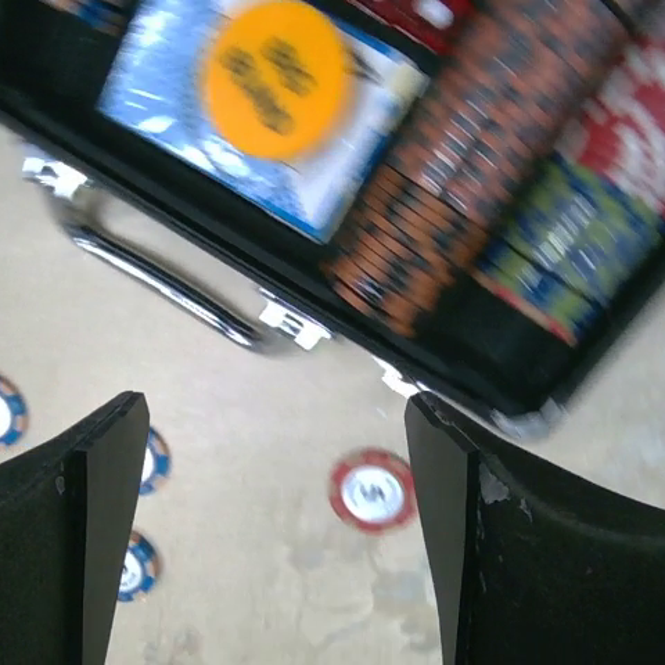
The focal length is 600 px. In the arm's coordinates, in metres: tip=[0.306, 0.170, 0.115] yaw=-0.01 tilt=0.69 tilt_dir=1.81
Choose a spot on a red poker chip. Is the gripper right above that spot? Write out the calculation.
Red poker chip: pixel (371, 481)
Going straight down, the gripper lands at: (317, 341)
Error right in the image ≈ 0.020 m
Error up in the image ≈ -0.071 m
Image right, in the arm's axes = (cos(yaw), sin(yaw)) = (cos(-0.01), sin(-0.01)) = (1.000, -0.010)
Image up, in the arm's axes = (-sin(yaw), cos(yaw)) = (0.010, 1.000)
Move = error right × image right + error up × image up = 0.020 × (1.000, -0.010) + (-0.071) × (0.010, 1.000) = (0.019, -0.071) m
Goal = tip + move = (0.306, 0.170) + (0.019, -0.071) = (0.325, 0.099) m
Distance to move = √(0.019² + (-0.071)²) = 0.073 m
Lined up (within 0.02 m)? 0.073 ≥ 0.02, so no
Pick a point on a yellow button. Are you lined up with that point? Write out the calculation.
Yellow button: pixel (277, 68)
Going straight down, the gripper lands at: (317, 341)
Error right in the image ≈ -0.013 m
Error up in the image ≈ 0.090 m
Image right, in the arm's axes = (cos(yaw), sin(yaw)) = (cos(-0.01), sin(-0.01)) = (1.000, -0.010)
Image up, in the arm's axes = (-sin(yaw), cos(yaw)) = (0.010, 1.000)
Move = error right × image right + error up × image up = -0.013 × (1.000, -0.010) + 0.090 × (0.010, 1.000) = (-0.012, 0.090) m
Goal = tip + move = (0.306, 0.170) + (-0.012, 0.090) = (0.294, 0.260) m
Distance to move = √((-0.012)² + 0.090²) = 0.091 m
Lined up (within 0.02 m)? 0.091 ≥ 0.02, so no
